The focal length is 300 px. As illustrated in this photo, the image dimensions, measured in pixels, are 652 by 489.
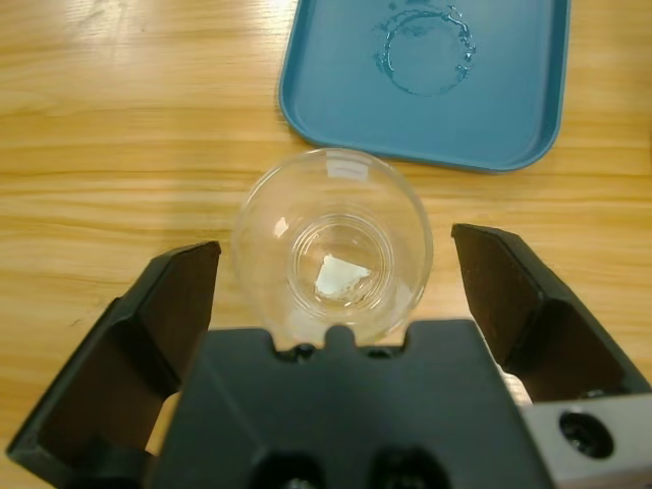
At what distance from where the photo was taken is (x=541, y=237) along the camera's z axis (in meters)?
0.181

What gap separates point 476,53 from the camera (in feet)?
0.631

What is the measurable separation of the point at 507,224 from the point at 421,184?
5.7 centimetres

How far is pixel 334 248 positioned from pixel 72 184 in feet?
0.607

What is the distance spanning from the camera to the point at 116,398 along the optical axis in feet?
0.226

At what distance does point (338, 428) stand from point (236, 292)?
0.525 ft

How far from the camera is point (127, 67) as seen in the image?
210 millimetres

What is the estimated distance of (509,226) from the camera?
18.3cm

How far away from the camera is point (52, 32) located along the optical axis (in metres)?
0.218

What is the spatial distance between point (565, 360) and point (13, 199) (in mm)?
319

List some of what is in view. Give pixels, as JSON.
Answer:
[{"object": "glass cup", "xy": [332, 246]}]

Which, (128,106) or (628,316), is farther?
(128,106)

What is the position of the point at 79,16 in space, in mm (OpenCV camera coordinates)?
(-191, -187, 217)

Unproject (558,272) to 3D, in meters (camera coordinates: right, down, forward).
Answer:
(0.134, 0.005, 0.179)

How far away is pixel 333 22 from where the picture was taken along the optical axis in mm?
201

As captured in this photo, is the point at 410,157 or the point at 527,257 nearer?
the point at 527,257

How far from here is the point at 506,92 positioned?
0.618ft

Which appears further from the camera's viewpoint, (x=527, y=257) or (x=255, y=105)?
(x=255, y=105)
